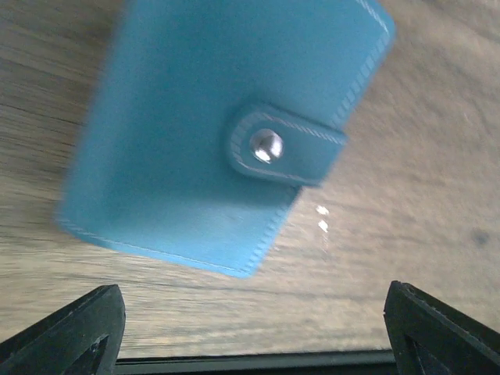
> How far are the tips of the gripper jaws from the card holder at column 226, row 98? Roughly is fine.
6 centimeters.
